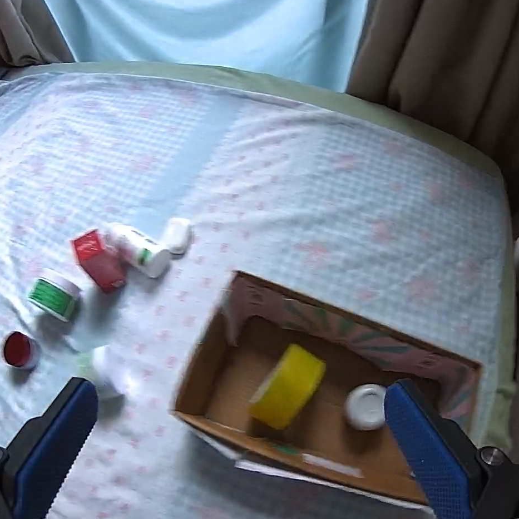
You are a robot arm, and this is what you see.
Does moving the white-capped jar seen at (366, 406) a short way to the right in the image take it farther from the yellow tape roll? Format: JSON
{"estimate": "yes"}
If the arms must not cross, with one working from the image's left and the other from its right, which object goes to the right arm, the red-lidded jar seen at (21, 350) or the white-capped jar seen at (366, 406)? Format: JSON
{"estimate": "the white-capped jar"}
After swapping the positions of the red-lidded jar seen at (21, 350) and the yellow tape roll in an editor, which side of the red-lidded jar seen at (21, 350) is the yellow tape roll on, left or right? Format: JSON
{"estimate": "left"}
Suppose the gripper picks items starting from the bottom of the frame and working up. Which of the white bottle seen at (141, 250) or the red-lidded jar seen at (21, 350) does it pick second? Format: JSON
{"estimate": "the white bottle"}
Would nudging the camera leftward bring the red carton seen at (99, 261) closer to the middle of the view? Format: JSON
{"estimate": "yes"}
